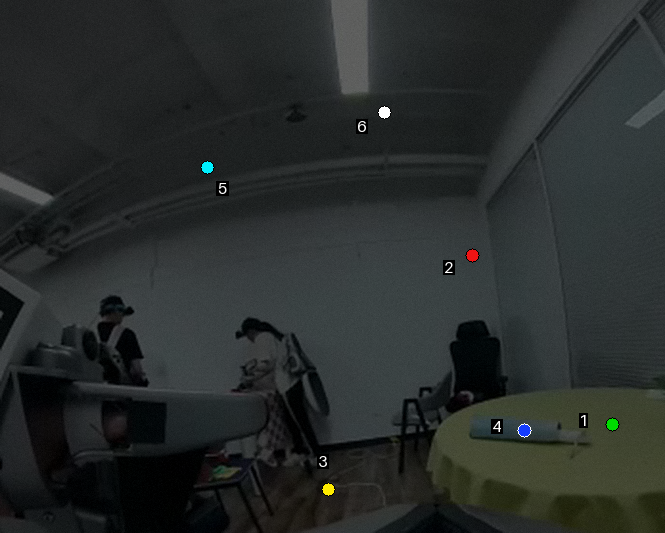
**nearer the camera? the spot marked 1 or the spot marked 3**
the spot marked 1

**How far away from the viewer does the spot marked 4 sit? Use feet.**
1.8 feet

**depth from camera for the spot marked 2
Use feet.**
9.5 feet

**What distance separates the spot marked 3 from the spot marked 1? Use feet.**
6.6 feet

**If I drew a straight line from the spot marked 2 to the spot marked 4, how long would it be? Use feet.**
8.6 feet

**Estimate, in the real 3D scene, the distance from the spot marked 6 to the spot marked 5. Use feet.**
6.8 feet

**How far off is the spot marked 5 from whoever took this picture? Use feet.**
11.9 feet

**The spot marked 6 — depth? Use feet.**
9.5 feet

